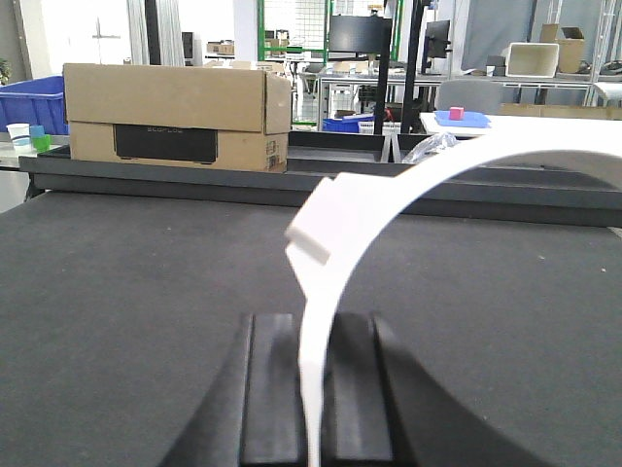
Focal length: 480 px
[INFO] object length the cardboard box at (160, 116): 50.2cm
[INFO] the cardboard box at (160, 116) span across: 21.3cm
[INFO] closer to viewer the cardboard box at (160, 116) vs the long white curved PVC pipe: the long white curved PVC pipe
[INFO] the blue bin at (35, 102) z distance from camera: 171.9cm
